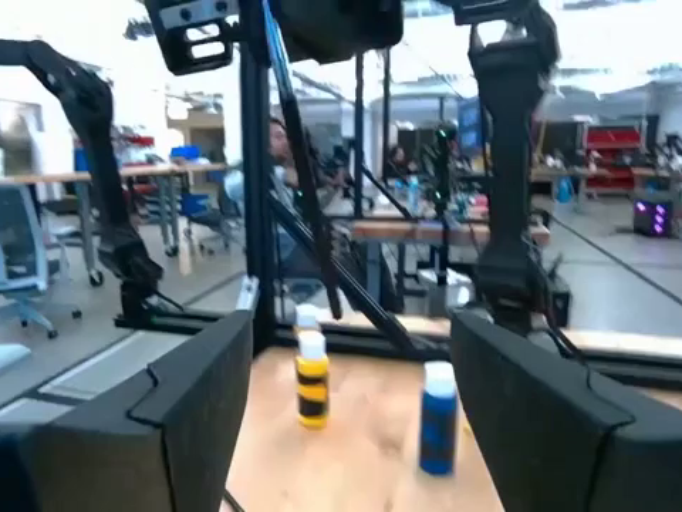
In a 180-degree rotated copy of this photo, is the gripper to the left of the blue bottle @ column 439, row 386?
no

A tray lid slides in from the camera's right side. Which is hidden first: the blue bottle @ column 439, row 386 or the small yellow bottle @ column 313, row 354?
the blue bottle

